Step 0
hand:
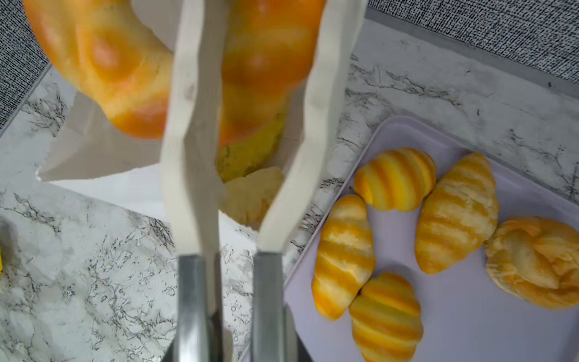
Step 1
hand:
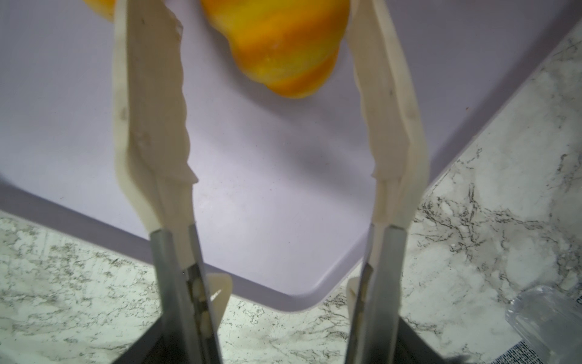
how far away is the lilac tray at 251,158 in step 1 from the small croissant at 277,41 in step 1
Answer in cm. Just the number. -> 7.1
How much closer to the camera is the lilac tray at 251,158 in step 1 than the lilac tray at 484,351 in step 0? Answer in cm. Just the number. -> 20.6
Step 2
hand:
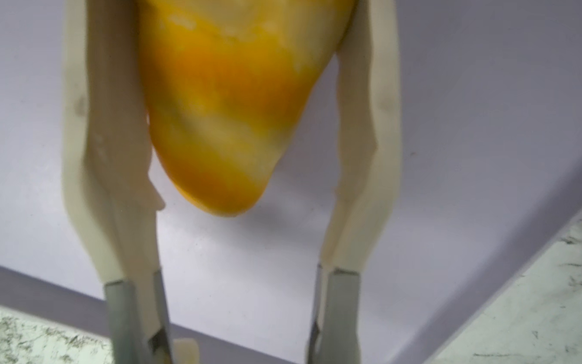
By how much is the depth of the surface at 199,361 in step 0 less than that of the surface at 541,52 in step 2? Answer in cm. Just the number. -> 6.0
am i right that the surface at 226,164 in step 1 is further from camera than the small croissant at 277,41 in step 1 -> Yes.
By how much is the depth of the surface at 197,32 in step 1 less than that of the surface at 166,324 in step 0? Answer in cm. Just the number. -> 22.9
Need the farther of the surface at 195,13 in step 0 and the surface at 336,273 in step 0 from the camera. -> surface at 336,273 in step 0
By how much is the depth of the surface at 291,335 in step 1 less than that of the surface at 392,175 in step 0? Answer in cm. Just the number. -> 11.2
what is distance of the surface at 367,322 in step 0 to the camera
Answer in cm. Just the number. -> 31.6
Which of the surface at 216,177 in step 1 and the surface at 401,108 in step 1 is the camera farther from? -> surface at 216,177 in step 1
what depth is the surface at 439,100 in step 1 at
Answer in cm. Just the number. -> 14.0
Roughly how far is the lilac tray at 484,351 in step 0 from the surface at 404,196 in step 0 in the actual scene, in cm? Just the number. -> 17.0
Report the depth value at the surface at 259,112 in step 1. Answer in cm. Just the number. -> 12.8
